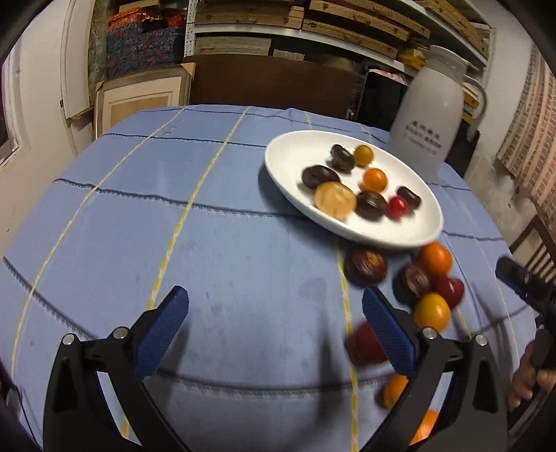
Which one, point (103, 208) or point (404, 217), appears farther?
point (404, 217)

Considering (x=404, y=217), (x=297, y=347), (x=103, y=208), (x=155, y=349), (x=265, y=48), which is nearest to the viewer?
(x=155, y=349)

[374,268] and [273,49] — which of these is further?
[273,49]

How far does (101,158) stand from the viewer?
26.5 centimetres

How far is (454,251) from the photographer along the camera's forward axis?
0.762 ft

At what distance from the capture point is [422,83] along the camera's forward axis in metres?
0.262

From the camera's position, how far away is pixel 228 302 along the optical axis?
0.506ft

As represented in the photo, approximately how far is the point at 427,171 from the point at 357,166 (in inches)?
7.07

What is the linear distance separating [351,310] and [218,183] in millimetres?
203

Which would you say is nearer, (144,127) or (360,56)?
(144,127)

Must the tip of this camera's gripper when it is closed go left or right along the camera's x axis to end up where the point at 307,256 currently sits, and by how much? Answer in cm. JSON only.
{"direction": "right", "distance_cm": 3.0}

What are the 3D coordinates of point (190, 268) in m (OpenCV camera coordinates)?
(-0.071, 0.033, 0.169)

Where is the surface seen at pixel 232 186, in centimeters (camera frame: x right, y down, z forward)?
(-5.1, -5.1, 25.1)

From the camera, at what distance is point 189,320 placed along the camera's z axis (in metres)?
0.139

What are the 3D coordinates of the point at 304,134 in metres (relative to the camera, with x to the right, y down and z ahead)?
(0.049, -0.155, 0.324)

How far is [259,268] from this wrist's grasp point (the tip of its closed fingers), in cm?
5.1

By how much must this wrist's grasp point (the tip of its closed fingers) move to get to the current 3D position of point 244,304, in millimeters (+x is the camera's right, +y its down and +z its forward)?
(-23, 23, 25)

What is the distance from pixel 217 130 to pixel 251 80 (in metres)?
0.747

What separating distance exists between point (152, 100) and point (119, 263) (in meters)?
1.098

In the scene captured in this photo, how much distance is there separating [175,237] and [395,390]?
0.227m

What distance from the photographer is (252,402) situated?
0.105 meters

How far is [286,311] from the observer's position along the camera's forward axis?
0.156 meters

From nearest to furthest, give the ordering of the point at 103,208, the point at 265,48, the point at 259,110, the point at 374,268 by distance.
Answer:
the point at 374,268 < the point at 103,208 < the point at 259,110 < the point at 265,48

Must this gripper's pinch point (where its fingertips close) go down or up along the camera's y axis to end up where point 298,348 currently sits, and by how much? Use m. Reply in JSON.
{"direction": "down", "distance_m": 0.051}

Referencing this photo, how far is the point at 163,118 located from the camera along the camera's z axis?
404 millimetres

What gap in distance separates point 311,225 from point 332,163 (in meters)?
0.132

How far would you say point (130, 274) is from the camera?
153mm
